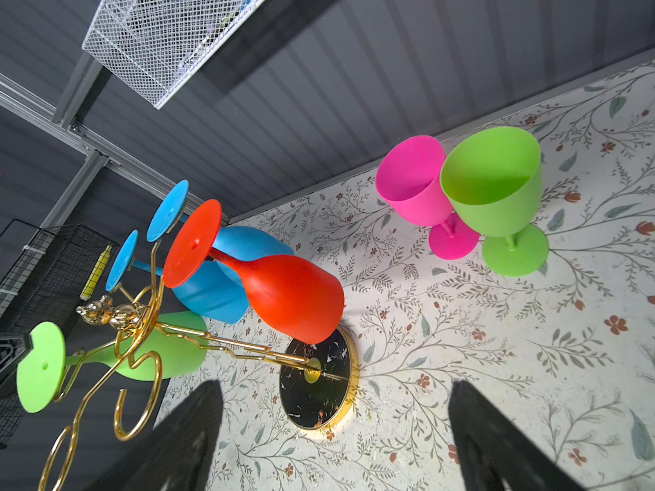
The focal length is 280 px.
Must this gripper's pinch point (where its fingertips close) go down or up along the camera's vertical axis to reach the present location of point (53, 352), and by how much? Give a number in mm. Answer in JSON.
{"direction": "down", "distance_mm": 45}

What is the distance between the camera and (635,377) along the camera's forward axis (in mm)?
247

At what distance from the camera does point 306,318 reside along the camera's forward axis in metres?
0.286

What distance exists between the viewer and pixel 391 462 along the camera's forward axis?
347 millimetres

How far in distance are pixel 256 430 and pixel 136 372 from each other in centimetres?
27.1

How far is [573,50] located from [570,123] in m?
0.108

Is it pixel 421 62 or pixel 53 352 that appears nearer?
pixel 53 352

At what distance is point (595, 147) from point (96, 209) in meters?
1.029

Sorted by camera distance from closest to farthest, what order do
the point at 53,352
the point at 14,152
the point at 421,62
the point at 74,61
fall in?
the point at 53,352
the point at 421,62
the point at 74,61
the point at 14,152

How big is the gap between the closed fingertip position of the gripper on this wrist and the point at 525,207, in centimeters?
24.2

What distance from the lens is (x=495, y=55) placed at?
1.350 ft

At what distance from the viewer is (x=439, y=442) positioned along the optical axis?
324mm

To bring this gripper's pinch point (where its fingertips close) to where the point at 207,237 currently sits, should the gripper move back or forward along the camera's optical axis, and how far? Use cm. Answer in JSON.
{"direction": "forward", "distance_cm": 12.1}

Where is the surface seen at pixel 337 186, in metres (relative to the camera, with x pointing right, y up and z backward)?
(0.024, 0.133, -0.656)

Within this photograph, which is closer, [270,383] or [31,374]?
[31,374]

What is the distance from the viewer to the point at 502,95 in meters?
0.461

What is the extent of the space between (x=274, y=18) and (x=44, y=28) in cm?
43.9

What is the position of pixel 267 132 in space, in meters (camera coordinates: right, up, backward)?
(-0.136, 0.241, -0.626)

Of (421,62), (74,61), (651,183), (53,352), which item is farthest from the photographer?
(74,61)

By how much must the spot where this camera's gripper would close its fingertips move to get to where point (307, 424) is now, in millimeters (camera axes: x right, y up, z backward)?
(-32, -203, -327)

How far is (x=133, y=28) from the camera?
0.358 m

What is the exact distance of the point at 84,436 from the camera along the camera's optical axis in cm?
66.1

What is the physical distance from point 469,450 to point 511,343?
0.295m

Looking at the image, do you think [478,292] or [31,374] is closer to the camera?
[31,374]

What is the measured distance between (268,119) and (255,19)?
0.607 feet

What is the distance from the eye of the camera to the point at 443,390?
342 mm

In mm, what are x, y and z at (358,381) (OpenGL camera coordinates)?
(47, -192, -419)
